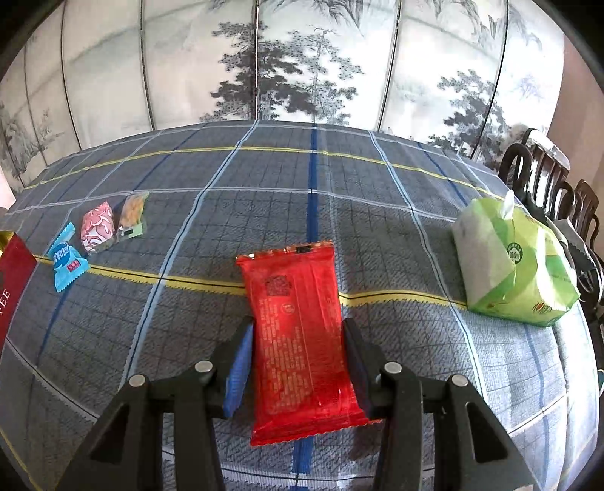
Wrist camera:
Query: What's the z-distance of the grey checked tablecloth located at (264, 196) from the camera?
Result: ~0.207 m
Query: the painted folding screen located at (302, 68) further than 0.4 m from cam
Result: yes
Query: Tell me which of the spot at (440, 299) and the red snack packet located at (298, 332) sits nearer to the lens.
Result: the red snack packet located at (298, 332)
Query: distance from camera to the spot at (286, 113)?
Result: ~0.739 m
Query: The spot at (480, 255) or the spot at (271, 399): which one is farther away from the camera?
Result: the spot at (480, 255)
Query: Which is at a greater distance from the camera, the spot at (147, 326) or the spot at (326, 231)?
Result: the spot at (326, 231)
